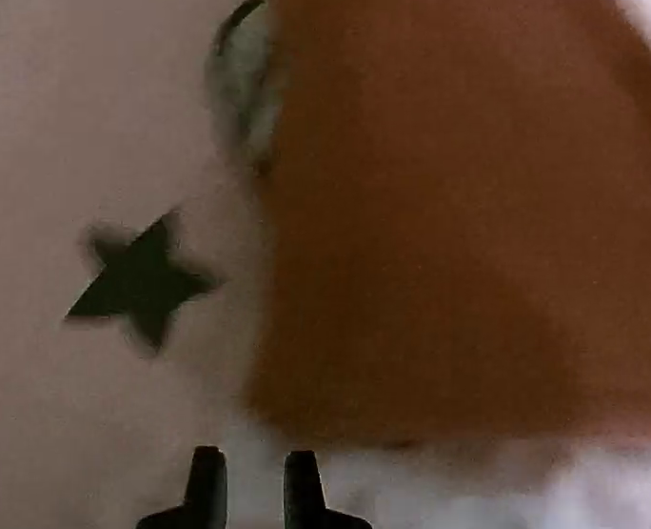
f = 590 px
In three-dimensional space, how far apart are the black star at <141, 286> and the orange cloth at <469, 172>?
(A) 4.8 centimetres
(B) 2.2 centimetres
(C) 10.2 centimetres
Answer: C
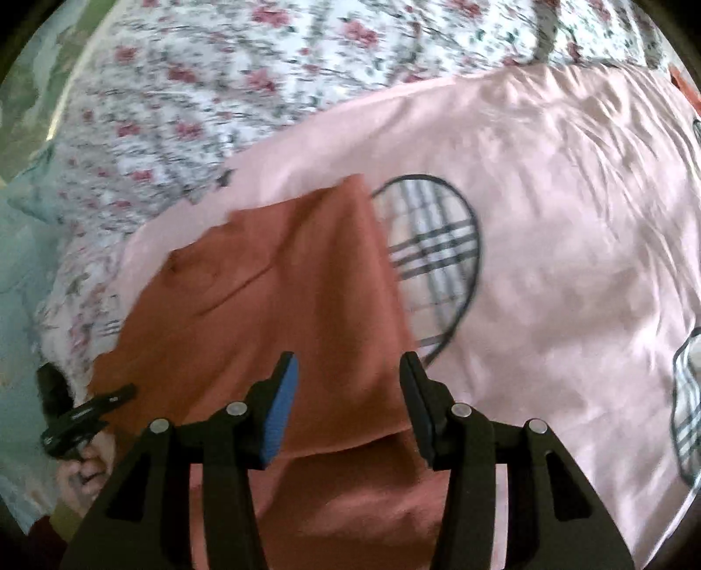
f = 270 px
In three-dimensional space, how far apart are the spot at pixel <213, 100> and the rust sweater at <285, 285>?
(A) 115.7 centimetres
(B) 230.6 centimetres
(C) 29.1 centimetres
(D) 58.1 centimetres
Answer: C
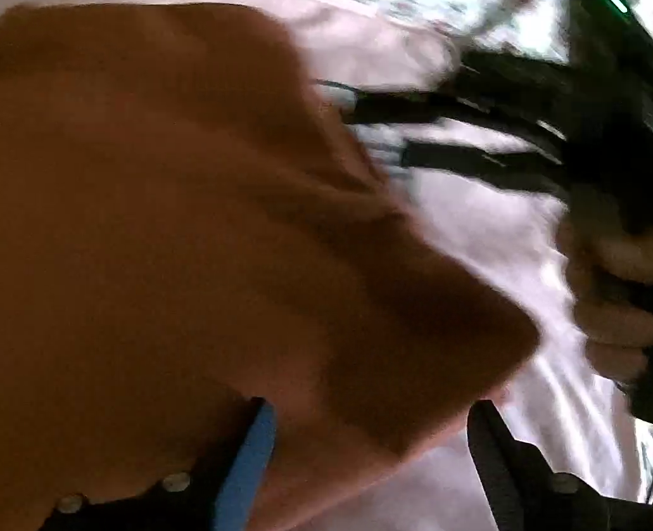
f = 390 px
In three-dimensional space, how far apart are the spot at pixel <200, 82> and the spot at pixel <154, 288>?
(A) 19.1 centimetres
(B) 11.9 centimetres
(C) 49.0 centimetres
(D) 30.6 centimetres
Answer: B
